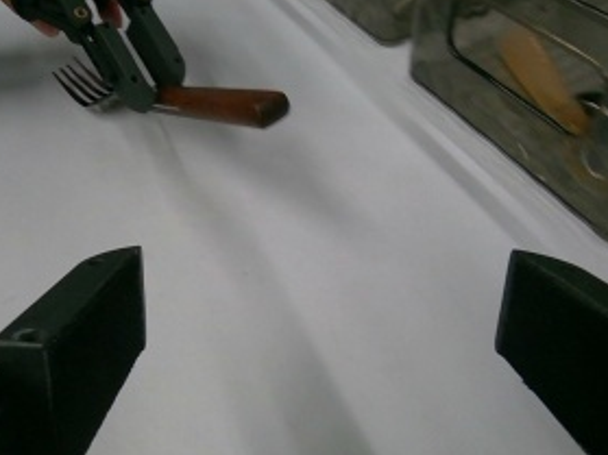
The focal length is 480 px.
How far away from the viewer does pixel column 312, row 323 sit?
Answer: I'd estimate 0.183 meters.
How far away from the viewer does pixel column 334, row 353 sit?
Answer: I'd estimate 0.175 meters.
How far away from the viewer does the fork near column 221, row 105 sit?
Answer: I'd estimate 0.188 meters.
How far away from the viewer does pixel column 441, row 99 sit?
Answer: I'd estimate 0.259 meters.
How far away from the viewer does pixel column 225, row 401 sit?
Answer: I'd estimate 0.166 meters.
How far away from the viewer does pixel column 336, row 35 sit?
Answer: I'd estimate 0.313 meters.
